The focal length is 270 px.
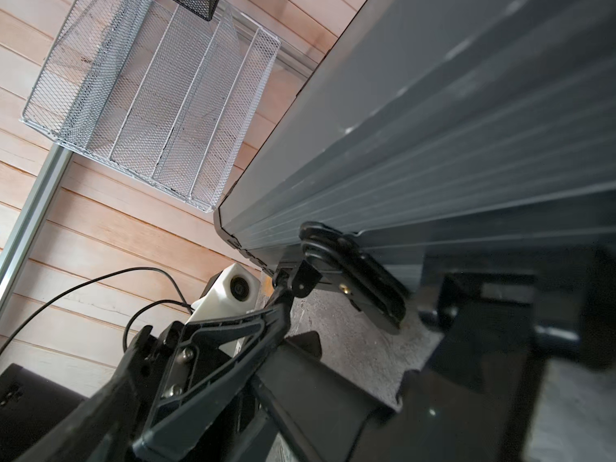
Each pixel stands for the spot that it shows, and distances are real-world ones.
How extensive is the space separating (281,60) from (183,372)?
63.4 centimetres

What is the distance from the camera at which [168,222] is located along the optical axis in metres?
0.55

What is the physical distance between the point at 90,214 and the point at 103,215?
2.3cm

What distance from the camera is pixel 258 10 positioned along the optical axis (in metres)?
0.55

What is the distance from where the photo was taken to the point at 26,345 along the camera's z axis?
0.44 meters

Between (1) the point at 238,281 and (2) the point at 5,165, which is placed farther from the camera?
(2) the point at 5,165

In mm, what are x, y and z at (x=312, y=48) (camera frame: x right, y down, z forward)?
(5, -366, 593)

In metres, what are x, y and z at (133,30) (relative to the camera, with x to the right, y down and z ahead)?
(-0.334, -0.359, 0.480)

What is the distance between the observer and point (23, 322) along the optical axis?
1.445 feet

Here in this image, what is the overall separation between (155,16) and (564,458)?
0.72 meters

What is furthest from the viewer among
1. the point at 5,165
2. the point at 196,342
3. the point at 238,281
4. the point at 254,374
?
the point at 5,165

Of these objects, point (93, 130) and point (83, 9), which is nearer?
point (83, 9)

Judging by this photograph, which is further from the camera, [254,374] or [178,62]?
[178,62]

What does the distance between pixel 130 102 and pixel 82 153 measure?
0.12m

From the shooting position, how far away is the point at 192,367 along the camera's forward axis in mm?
143

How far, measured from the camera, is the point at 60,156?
0.45 metres

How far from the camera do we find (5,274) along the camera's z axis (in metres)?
0.41

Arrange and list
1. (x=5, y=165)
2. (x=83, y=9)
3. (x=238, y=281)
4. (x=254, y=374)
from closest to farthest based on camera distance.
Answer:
(x=254, y=374)
(x=238, y=281)
(x=83, y=9)
(x=5, y=165)

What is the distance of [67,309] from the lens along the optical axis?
470 mm

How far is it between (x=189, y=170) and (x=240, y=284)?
0.34 m

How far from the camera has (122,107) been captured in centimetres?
47.5

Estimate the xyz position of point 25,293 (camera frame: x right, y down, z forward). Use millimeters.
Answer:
(-530, 111, 442)
